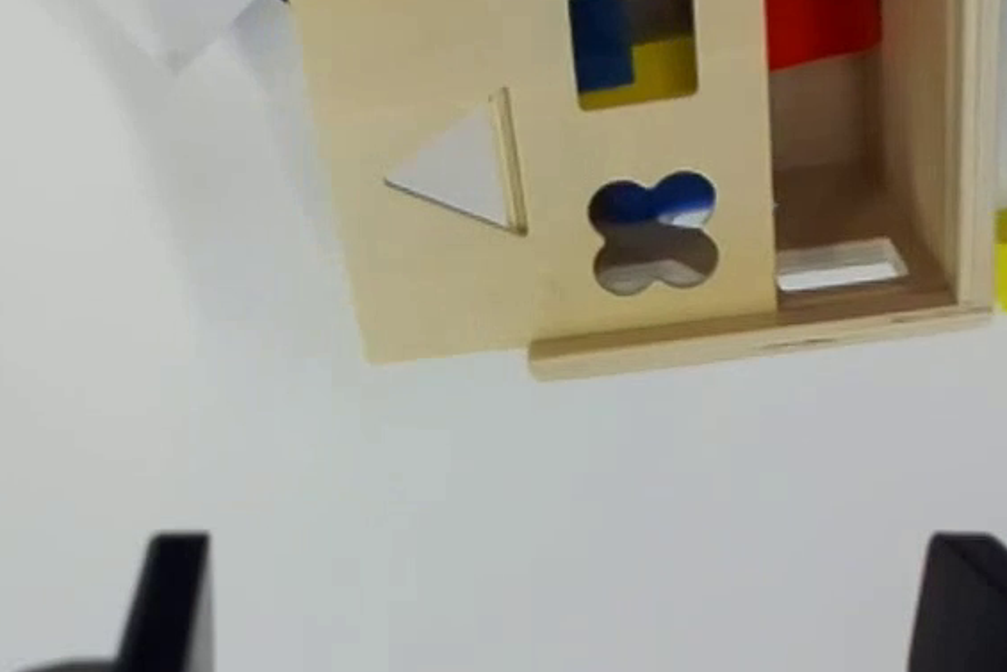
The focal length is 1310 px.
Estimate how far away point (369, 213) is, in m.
0.434
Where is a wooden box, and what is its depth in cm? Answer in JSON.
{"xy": [838, 147], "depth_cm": 48.7}
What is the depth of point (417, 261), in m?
0.442
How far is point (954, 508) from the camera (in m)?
0.599
